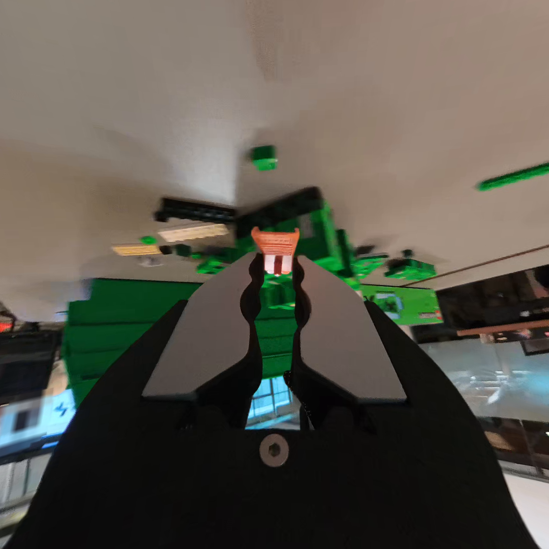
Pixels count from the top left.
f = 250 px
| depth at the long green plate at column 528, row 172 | 17cm |
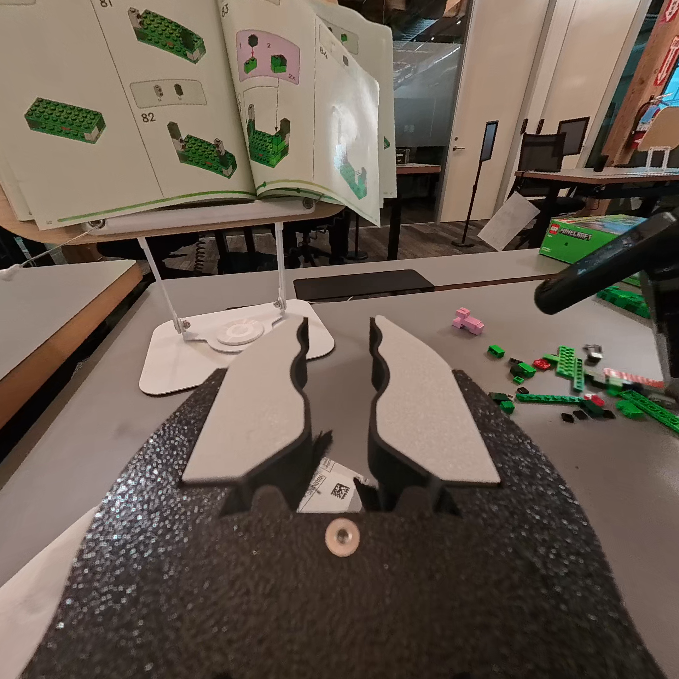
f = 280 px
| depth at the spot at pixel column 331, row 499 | 21cm |
